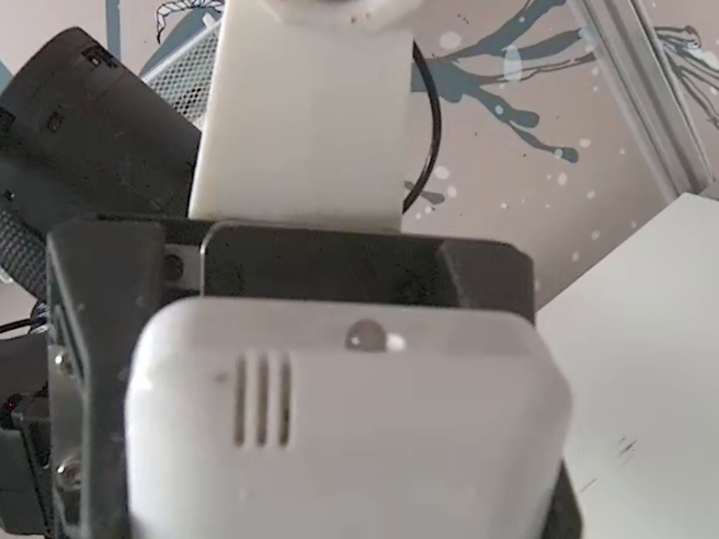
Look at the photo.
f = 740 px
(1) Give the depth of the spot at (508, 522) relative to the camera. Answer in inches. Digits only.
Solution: 3.5
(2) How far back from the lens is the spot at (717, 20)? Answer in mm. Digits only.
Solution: 598
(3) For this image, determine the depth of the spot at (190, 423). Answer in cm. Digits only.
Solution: 8.1
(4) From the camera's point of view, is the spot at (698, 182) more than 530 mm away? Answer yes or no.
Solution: yes
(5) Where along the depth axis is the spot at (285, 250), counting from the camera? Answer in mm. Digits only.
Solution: 157
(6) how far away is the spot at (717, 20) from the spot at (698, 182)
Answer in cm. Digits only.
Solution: 18.0
